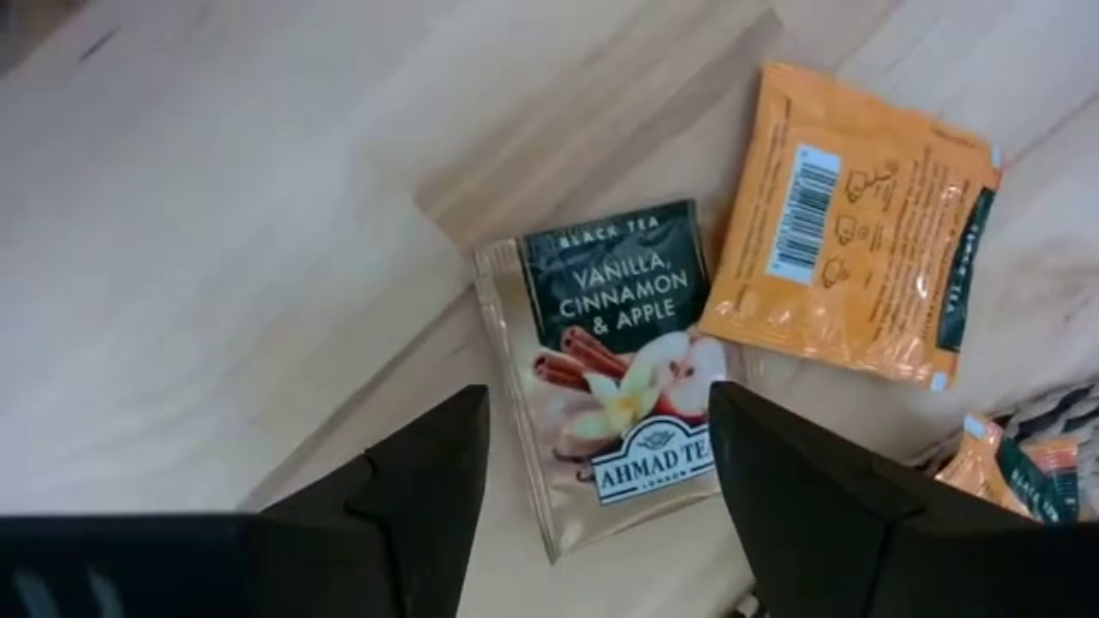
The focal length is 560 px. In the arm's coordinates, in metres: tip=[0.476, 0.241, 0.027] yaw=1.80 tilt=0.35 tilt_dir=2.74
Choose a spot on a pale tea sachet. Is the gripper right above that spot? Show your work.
Pale tea sachet: pixel (617, 368)
Going straight down, the gripper lands at: (580, 392)
Gap right in the picture ≈ 0.008 m
Gap up in the picture ≈ 0.005 m
Picture right, in the arm's axes = (cos(yaw), sin(yaw)) = (cos(1.80), sin(1.80)) = (-0.227, 0.974)
Picture up, in the arm's axes = (-sin(yaw), cos(yaw)) = (-0.974, -0.227)
Move = gap right * picture right + gap up * picture up = 0.008 * (-0.227, 0.974) + 0.005 * (-0.974, -0.227) = (-0.007, 0.007) m
Target = tip + move = (0.476, 0.241) + (-0.007, 0.007) = (0.469, 0.248) m
Length of the move = sqrt((-0.007)^2 + 0.007^2) = 0.010 m
Lined up (within 0.02 m)? 0.010 < 0.02, so yes
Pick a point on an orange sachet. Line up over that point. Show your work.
Orange sachet: pixel (850, 225)
Going straight down, the gripper lands at: (580, 392)
Gap right in the picture ≈ 0.066 m
Gap up in the picture ≈ 0.039 m
Picture right, in the arm's axes = (cos(yaw), sin(yaw)) = (cos(1.80), sin(1.80)) = (-0.227, 0.974)
Picture up, in the arm's axes = (-sin(yaw), cos(yaw)) = (-0.974, -0.227)
Move = gap right * picture right + gap up * picture up = 0.066 * (-0.227, 0.974) + 0.039 * (-0.974, -0.227) = (-0.053, 0.055) m
Target = tip + move = (0.476, 0.241) + (-0.053, 0.055) = (0.423, 0.296) m
Length of the move = sqrt((-0.053)^2 + 0.055^2) = 0.076 m
Already lined up (within 0.02 m)? 0.076 >= 0.02, so no
